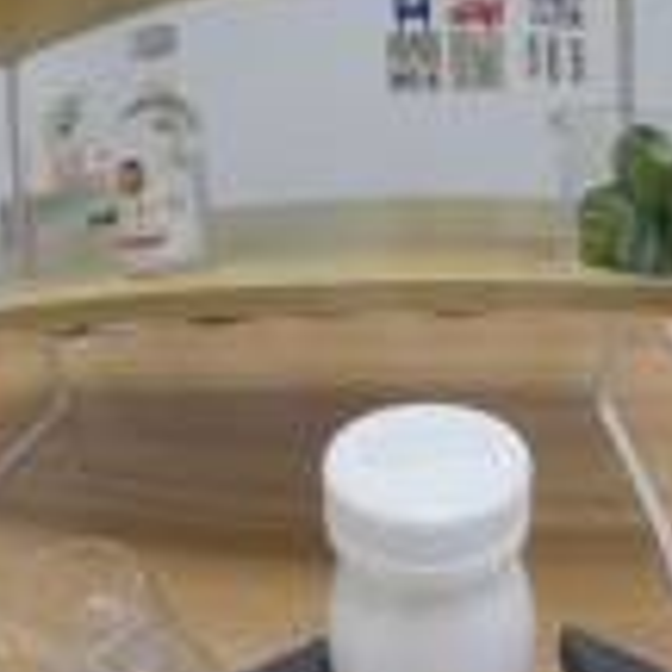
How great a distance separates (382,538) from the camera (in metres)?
0.079

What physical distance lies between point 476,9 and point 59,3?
1828mm

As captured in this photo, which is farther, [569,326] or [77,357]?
[77,357]

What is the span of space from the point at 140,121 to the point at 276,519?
22.7 cm

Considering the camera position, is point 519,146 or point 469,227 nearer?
point 469,227

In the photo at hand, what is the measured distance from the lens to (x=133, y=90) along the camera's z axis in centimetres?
181.2

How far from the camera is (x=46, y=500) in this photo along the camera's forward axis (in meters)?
0.338

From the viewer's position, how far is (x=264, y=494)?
0.330m

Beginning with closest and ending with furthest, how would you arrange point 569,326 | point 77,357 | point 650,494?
point 650,494, point 569,326, point 77,357

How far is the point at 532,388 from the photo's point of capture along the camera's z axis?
420mm

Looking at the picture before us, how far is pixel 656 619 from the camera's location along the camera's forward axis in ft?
0.641

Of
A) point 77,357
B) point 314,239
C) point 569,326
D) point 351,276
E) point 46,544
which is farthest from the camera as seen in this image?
point 77,357

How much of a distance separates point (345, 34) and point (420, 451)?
202.5cm

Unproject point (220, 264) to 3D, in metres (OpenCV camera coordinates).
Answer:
(-0.046, -0.028, 0.211)

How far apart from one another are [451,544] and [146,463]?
343 mm

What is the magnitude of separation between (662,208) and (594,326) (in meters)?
0.431

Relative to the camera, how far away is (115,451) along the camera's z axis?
0.395 meters

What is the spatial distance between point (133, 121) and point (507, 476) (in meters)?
0.178

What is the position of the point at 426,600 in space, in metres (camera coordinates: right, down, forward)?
(0.014, 0.044, 0.082)

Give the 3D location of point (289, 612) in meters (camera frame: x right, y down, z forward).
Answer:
(-0.027, 0.132, 0.238)

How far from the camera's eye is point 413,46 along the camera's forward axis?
1.750m

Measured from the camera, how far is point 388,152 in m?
1.909
